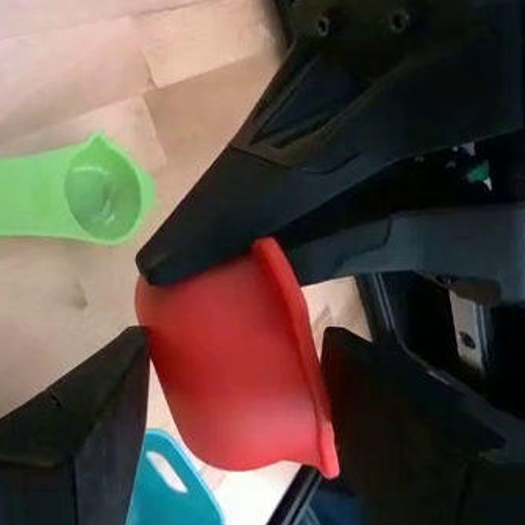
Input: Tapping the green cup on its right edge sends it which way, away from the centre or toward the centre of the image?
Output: Away from the centre.
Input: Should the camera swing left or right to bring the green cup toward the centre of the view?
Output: Left.
